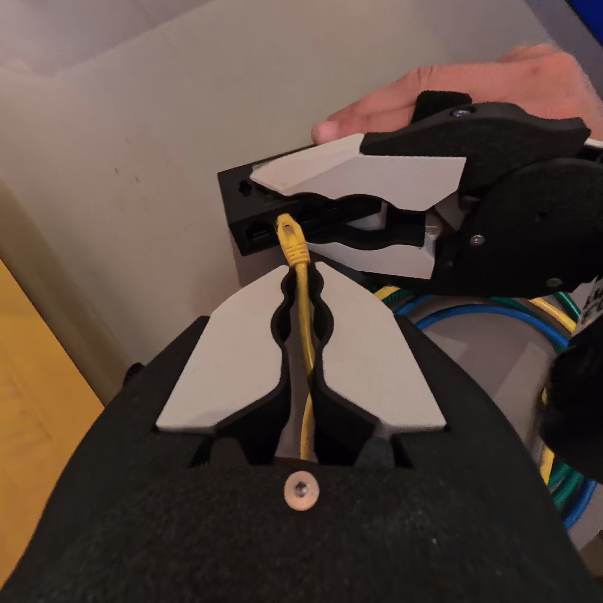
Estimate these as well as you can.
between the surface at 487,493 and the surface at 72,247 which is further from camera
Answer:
surface at 72,247
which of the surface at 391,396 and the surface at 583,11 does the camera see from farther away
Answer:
surface at 583,11
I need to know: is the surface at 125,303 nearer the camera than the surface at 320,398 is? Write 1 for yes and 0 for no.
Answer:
0
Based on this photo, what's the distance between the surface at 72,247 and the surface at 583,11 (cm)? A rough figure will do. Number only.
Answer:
42
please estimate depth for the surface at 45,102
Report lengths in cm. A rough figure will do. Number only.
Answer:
20
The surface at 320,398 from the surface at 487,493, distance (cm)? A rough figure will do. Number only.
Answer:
4
